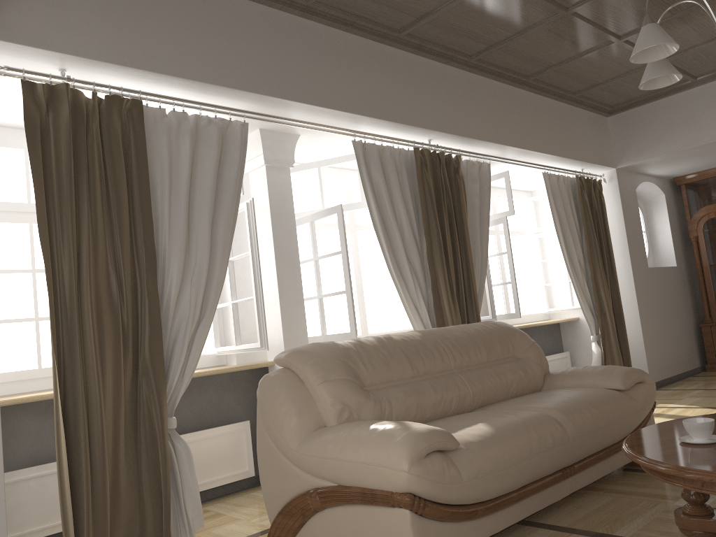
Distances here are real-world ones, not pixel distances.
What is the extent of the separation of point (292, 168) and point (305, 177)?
32 cm

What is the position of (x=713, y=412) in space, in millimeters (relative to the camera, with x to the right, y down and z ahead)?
(2732, 1104, 4764)

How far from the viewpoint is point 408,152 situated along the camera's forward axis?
14.9 ft

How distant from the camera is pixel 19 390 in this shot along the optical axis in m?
3.34

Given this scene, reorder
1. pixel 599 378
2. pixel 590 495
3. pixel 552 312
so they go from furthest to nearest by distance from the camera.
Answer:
pixel 552 312 > pixel 599 378 > pixel 590 495

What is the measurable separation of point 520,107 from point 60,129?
3.84 metres

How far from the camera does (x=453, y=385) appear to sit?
3.17 meters

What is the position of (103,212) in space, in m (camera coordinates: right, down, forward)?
(-1.19, -0.26, 2.89)

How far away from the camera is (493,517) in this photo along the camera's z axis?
244 cm

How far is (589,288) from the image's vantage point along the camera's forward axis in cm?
618

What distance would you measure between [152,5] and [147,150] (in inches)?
28.1

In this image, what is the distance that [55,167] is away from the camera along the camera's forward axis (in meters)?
2.76

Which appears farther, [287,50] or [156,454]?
[287,50]

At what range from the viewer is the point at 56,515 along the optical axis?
3.17 meters

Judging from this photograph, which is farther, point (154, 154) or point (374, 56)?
point (374, 56)

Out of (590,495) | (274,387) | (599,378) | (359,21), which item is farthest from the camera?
(359,21)

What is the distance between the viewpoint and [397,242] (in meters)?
4.29

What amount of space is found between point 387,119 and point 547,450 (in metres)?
2.40

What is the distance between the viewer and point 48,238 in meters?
2.71

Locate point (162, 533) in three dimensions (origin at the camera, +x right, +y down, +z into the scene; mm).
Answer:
(-902, 1222, 2862)

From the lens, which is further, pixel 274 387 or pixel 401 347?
pixel 401 347

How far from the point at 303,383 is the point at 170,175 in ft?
4.23

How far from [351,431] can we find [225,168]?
175cm
